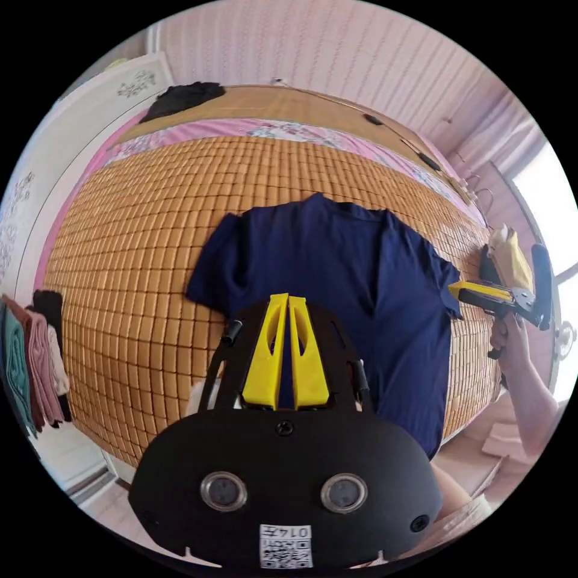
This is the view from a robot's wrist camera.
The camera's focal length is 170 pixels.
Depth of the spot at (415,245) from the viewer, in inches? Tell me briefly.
From where the picture was taken, the spot at (415,245) is about 11.9 inches away.
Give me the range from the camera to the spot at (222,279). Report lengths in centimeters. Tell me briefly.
The camera sees the spot at (222,279) at a depth of 21.8 centimeters.
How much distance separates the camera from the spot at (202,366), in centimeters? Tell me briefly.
Measured from the camera, the spot at (202,366) is 18.7 centimeters away.
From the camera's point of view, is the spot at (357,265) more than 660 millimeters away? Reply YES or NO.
NO
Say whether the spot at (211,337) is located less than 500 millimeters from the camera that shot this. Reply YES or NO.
YES
